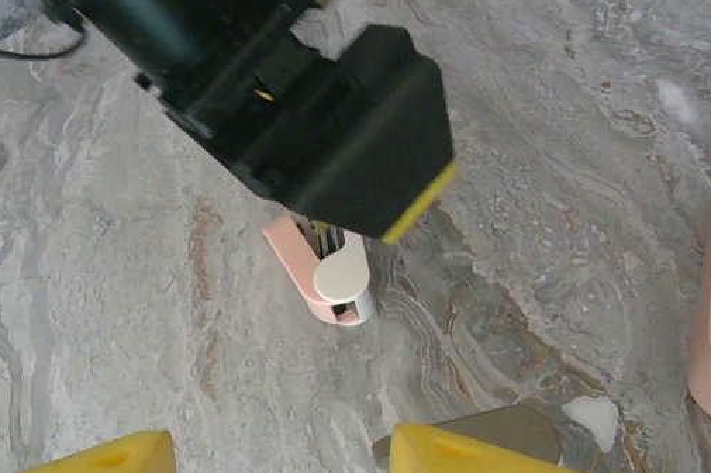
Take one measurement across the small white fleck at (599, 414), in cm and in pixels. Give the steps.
Physical span: about 1.5 cm
Edges: (586, 429), (611, 402)
Apparent span = sqrt((611 - 586)^2 + (429 - 402)^2) = 37 px
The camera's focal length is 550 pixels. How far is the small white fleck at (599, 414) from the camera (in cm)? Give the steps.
Depth = focal length * physical span / apparent span = 550 * 1.5 / 37 = 22.3 cm
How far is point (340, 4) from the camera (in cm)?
40.1
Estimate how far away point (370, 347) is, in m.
0.256
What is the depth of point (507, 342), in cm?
24.1
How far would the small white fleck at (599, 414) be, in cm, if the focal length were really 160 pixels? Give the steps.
Depth = focal length * physical span / apparent span = 160 * 1.5 / 37 = 6.5 cm
